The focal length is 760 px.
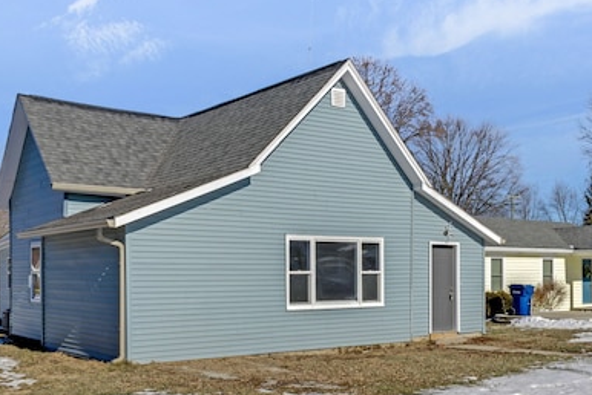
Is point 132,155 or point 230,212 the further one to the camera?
point 132,155

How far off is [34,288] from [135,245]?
215 inches

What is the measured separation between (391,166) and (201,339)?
5755 millimetres

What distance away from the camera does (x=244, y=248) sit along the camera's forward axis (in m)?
14.1

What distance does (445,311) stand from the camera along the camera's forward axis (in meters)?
17.4

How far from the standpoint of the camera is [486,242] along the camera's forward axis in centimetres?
1858

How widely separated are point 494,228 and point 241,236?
17523mm

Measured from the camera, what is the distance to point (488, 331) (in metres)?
19.8

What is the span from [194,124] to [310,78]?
13.5 ft

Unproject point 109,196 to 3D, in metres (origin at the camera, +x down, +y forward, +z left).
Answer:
(-0.01, 15.99, 3.93)

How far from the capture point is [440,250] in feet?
56.7

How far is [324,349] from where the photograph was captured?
14964 millimetres

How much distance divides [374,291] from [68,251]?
6.36 m

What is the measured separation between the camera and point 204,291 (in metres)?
13.5

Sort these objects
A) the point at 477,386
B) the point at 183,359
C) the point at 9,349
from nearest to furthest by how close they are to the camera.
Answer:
1. the point at 477,386
2. the point at 183,359
3. the point at 9,349

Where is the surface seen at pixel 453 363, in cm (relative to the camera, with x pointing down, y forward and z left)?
(289, 1301, -274)

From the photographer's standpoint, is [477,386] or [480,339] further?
[480,339]

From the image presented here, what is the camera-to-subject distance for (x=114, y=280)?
13160 mm

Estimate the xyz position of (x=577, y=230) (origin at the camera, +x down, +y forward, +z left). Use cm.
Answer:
(144, 3286, -1224)

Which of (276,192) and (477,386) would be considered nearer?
(477,386)

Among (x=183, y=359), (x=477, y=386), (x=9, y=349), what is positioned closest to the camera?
(x=477, y=386)

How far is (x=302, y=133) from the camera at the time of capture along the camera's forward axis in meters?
15.0

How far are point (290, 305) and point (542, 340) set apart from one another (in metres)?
6.56
